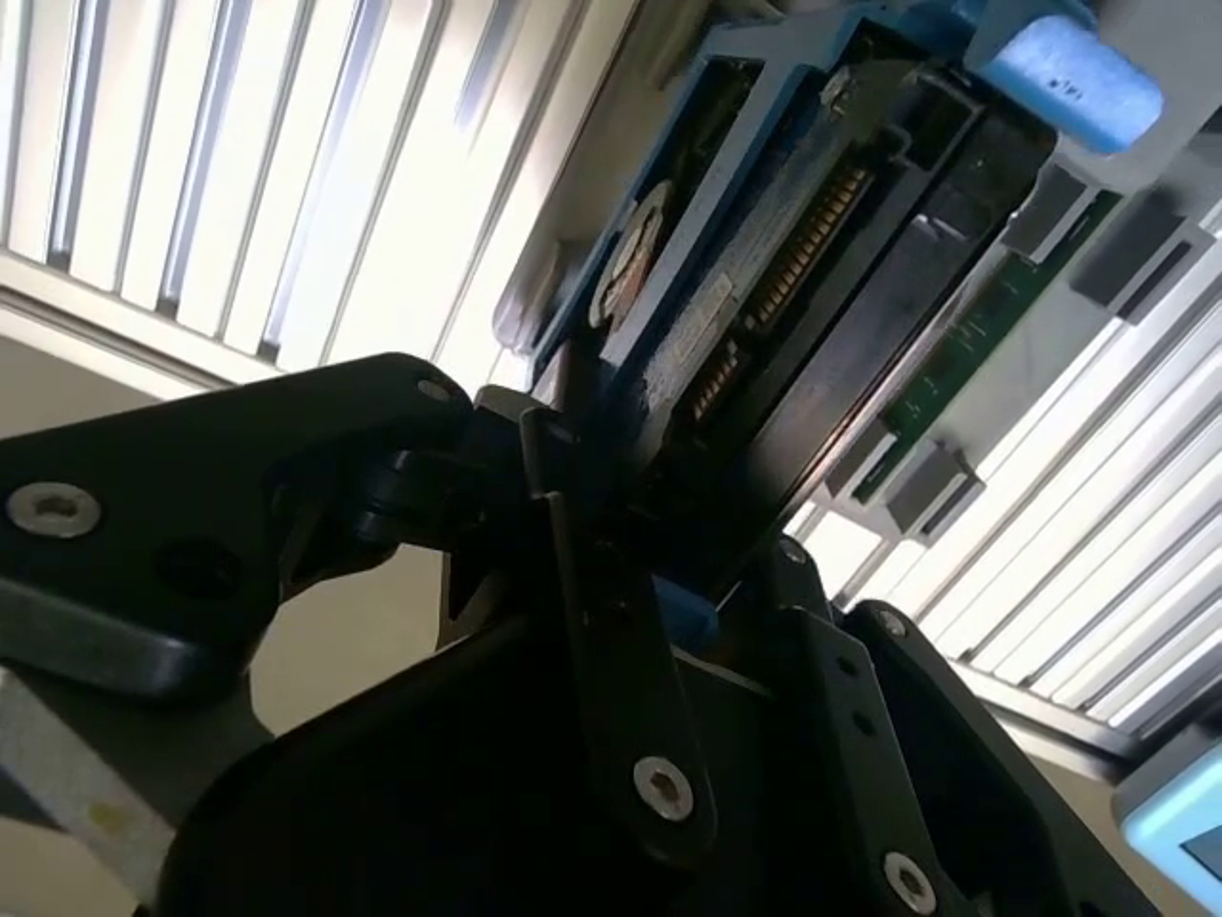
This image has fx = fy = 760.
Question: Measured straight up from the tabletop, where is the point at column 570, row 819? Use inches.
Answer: 9.5

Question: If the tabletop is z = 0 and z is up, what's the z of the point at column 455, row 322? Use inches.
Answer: 0.0

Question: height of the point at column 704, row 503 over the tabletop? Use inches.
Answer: 7.3

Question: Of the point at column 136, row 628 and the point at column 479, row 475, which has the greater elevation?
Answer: point at column 136, row 628

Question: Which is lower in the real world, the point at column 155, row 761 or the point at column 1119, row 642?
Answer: point at column 1119, row 642

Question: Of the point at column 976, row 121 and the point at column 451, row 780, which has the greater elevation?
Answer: point at column 451, row 780

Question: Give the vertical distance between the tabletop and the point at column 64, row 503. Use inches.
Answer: 9.0

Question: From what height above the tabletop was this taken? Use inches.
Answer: 11.1

